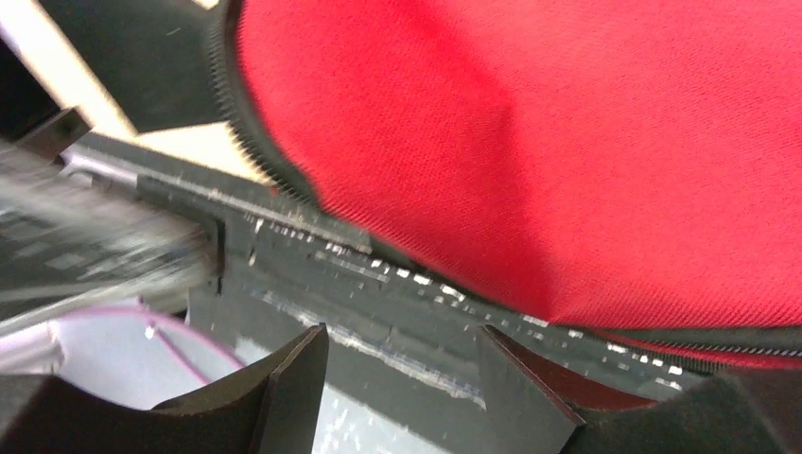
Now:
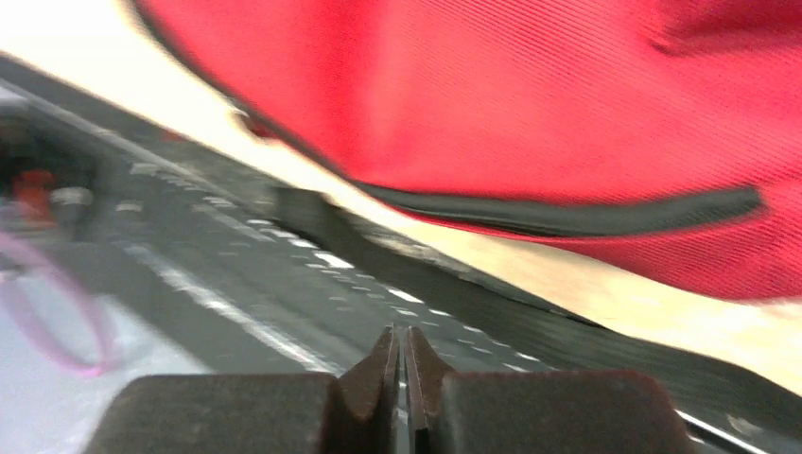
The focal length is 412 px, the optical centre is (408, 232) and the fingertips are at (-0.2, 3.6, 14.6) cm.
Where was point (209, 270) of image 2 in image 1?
[338, 312]
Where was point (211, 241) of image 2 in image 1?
[337, 285]
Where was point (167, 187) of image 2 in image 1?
[290, 241]
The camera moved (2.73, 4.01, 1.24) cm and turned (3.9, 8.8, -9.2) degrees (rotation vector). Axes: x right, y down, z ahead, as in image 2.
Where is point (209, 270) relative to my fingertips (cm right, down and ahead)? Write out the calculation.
In image 1: (338, 312)
Lens distortion: small
Without the rotation = (338, 312) rotated by (-3.9, -8.8, 9.2) degrees = (254, 327)
Parallax in y = 327 - 270 = 57 px
Pixels from centre = 327 - 232 = 95 px
Depth = (focal length * move down - pixels from centre * move ahead) / parallax = (412 * 4.01 - 95 * 1.24) / 57 = (1652.12 - 117.8) / 57 = 1534.32 / 57 = 26.9 cm
Right of the camera = (x - centre x) * depth / focal length = (209 - 408) * 26.9 / 412 = -13.0 cm
Down from the camera = (y - centre y) * depth / focal length = (270 - 232) * 26.9 / 412 = 2.5 cm
Offset = (right, down, depth) - fingertips = (-13.0, 2.5, 26.9) - (-0.2, 3.6, 14.6) = (-12.8, -1.1, 12.3) cm
Between the fingers? no
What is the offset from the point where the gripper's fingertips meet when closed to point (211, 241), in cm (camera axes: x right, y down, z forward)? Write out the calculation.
In image 1: (337, 285)
Lens distortion: small
Without the rotation = (337, 285) rotated by (-3.9, -8.8, 9.2) degrees = (258, 299)
Parallax in y = 299 - 241 = 58 px
Pixels from centre = 299 - 232 = 67 px
Depth = (focal length * move down - pixels from centre * move ahead) / parallax = (412 * 4.01 - 67 * 1.24) / 58 = (1652.12 - 83.08) / 58 = 1569.04 / 58 = 27.1 cm
Right of the camera = (x - centre x) * depth / focal length = (211 - 408) * 27.1 / 412 = -13.0 cm
Down from the camera = (y - centre y) * depth / focal length = (241 - 232) * 27.1 / 412 = 0.6 cm
Offset = (right, down, depth) - fingertips = (-13.0, 0.6, 27.1) - (-0.2, 3.6, 14.6) = (-12.8, -3.0, 12.5) cm
Between the fingers? no
